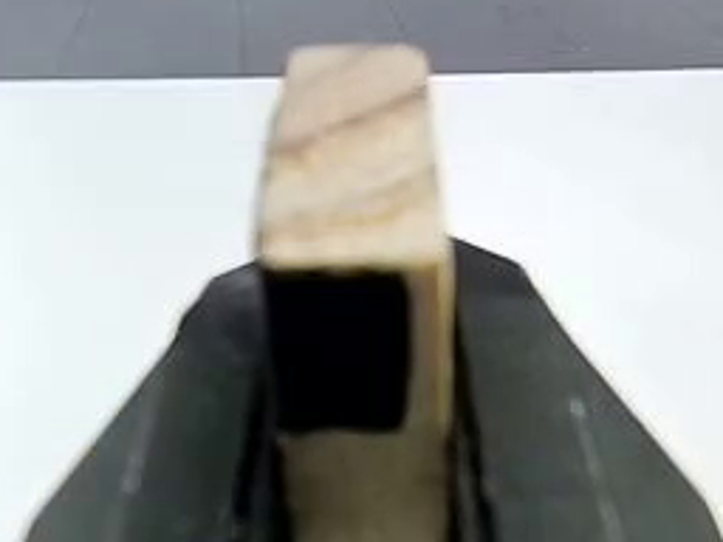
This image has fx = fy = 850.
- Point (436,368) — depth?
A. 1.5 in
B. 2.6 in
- B.
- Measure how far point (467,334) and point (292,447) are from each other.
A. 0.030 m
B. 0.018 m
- B.
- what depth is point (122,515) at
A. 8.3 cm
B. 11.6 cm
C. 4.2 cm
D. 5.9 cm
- D.
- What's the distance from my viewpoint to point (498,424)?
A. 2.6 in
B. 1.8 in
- A.
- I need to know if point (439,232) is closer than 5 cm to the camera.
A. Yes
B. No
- B.
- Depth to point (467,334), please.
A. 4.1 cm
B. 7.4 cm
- B.
